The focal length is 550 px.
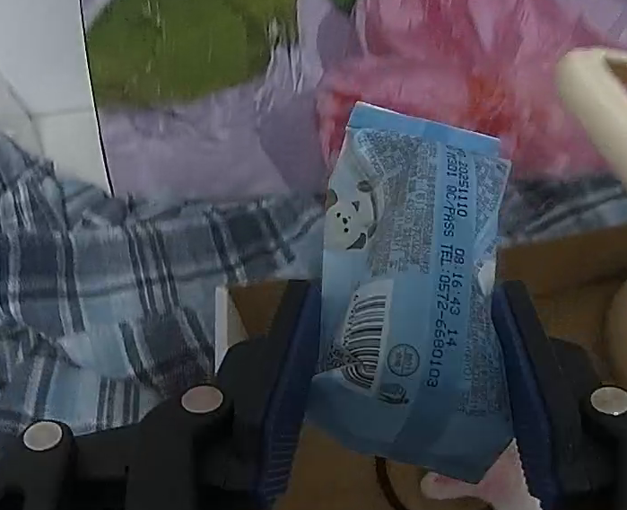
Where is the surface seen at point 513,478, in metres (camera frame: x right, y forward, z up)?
(0.056, 0.149, -0.069)

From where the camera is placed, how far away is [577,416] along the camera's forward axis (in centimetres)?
7.4

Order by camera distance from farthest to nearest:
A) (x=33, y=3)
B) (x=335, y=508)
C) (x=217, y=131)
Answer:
(x=33, y=3), (x=217, y=131), (x=335, y=508)

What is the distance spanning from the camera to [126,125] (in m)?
0.25

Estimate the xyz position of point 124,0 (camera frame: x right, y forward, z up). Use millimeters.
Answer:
(-89, 217, 108)

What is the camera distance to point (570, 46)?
0.23 metres

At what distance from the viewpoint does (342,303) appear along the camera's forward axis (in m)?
0.10

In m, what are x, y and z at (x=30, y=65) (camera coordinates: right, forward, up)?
(-0.193, 0.317, 0.113)

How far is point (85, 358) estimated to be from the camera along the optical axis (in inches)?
7.77

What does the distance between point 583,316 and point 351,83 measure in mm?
148

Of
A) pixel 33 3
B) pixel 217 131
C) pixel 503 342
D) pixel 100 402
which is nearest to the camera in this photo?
pixel 503 342

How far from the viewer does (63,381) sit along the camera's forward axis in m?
0.20

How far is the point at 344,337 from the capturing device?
0.10 meters

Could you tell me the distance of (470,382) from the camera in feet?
0.30

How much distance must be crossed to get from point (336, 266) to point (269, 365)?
0.03 m

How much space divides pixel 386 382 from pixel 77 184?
0.772ft

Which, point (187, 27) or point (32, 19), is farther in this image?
point (32, 19)

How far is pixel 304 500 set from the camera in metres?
0.18

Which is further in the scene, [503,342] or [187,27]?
[187,27]

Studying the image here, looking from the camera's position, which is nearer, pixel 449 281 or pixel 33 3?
pixel 449 281

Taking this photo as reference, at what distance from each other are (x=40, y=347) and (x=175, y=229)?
82mm

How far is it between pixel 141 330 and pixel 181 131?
99mm

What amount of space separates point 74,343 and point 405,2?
19.8 cm
